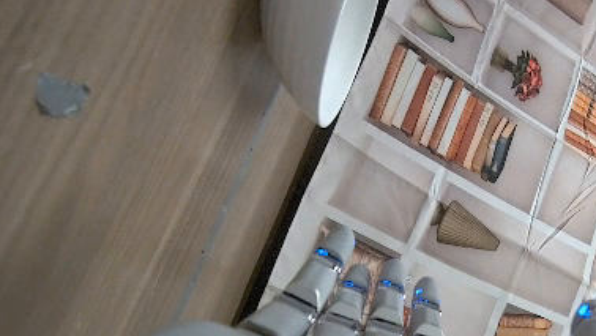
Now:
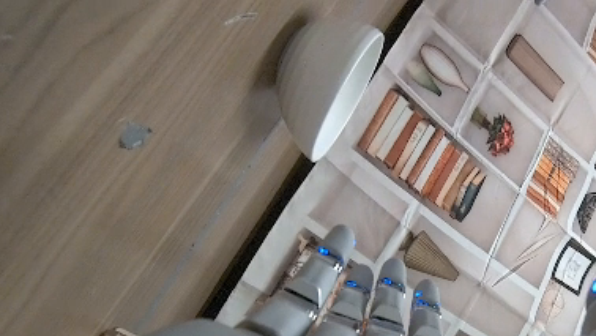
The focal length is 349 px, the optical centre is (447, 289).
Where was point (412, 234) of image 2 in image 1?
[442, 205]
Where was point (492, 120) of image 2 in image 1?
[515, 60]
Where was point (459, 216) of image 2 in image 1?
[492, 177]
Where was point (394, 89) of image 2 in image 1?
[401, 42]
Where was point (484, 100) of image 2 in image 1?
[504, 37]
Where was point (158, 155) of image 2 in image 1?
[115, 130]
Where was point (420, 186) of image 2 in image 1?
[444, 150]
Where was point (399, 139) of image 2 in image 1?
[414, 100]
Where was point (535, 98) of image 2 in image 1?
[561, 25]
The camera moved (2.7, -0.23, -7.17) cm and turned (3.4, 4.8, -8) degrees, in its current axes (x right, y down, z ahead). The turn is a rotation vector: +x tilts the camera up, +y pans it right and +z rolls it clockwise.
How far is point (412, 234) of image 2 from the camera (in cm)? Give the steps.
In image 1: (442, 205)
Lens distortion: small, but non-square pixels can throw off triangulation
Estimated depth ~ 70.9 cm
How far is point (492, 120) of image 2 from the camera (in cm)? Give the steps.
In image 1: (515, 60)
Lens distortion: small, but non-square pixels can throw off triangulation
Estimated depth ~ 80.0 cm
